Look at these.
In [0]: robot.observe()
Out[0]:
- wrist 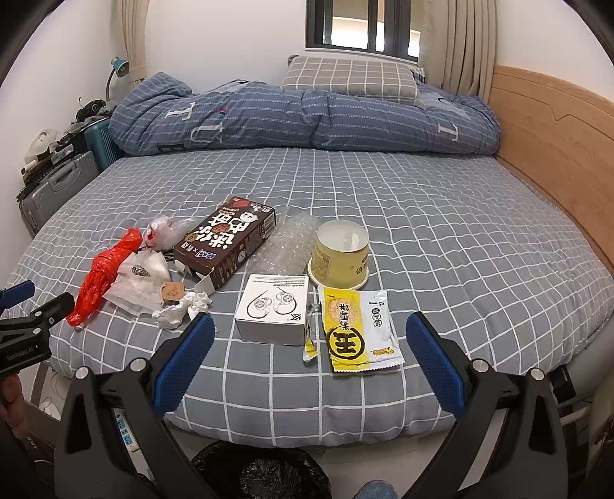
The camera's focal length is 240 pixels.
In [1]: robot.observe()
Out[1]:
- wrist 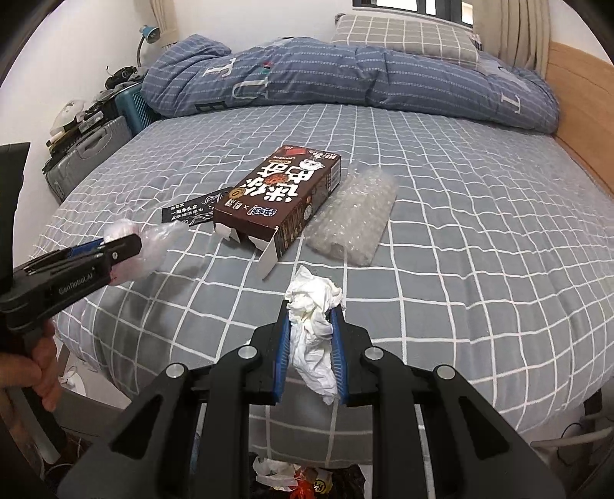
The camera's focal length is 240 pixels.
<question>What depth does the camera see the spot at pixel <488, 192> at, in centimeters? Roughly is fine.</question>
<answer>31</answer>
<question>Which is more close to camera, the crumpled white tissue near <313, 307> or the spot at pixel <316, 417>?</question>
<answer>crumpled white tissue near <313, 307></answer>
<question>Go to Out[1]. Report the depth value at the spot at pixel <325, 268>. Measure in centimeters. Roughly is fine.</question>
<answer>22</answer>
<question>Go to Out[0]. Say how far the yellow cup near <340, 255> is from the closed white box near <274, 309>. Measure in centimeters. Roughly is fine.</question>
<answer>10</answer>
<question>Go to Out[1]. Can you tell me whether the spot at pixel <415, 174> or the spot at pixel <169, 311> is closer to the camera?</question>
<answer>spot at pixel <169, 311></answer>
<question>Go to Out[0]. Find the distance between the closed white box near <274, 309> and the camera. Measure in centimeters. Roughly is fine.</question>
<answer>23</answer>
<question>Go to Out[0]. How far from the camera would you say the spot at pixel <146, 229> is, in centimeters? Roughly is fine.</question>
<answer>40</answer>
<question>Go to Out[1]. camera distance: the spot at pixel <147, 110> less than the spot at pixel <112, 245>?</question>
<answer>nope</answer>
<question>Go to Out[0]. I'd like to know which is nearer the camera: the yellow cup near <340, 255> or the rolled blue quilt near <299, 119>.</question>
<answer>yellow cup</answer>
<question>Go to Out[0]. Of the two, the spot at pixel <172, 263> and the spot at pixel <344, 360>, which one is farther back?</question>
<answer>spot at pixel <172, 263></answer>
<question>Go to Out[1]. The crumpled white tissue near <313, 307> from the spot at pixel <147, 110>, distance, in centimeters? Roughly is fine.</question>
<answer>128</answer>
